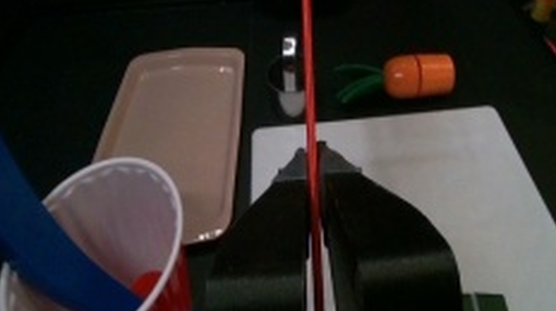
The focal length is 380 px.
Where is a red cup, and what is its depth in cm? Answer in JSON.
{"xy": [125, 214], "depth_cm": 25.8}
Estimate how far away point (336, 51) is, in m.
0.48
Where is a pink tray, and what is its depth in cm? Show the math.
Location: (176, 111)
Endpoints: (102, 137), (236, 147)
Span in the image = sqrt((236 - 102)**2 + (147 - 137)**2) = 134 px
True span ~ 14.1 cm
Distance = focal length * true span / span in the image = 380 * 14.1 / 134 = 40.0 cm
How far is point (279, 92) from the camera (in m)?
0.40
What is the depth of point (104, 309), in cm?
22.4
